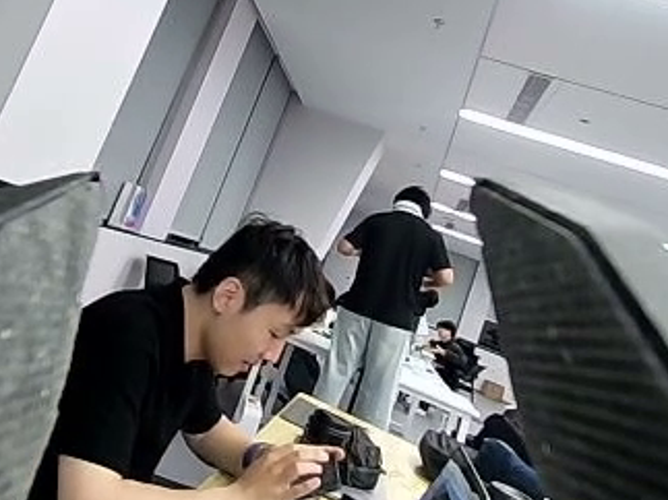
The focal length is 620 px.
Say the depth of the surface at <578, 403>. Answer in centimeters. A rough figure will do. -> I'd say 7 centimeters.
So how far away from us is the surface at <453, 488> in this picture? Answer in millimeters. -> The surface at <453, 488> sits about 1074 millimeters away.
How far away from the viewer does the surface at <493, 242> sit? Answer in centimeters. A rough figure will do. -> Its depth is about 9 centimeters.
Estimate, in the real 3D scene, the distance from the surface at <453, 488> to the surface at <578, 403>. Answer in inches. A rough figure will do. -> About 42 inches, straight-line.
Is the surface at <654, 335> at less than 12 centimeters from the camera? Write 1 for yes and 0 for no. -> 1
